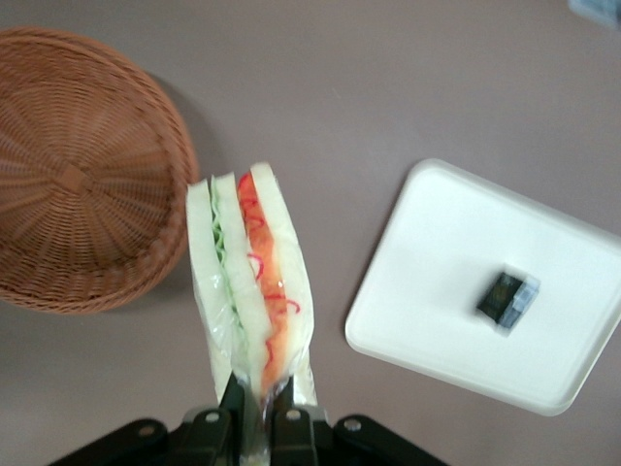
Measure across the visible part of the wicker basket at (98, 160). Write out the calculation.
Real size: about 27.5 cm
Edge pixels: (98, 44), (98, 311)
Size in pixels = 311 - 44 = 267 px
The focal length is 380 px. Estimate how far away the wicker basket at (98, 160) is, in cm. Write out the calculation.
Distance = focal length * real size / size in pixels = 380 * 27.5 / 267 = 39.1 cm
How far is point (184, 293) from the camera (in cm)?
47.6
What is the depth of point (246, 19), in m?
0.421
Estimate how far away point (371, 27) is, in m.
0.435
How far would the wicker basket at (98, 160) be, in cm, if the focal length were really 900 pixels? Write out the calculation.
Distance = focal length * real size / size in pixels = 900 * 27.5 / 267 = 92.7 cm
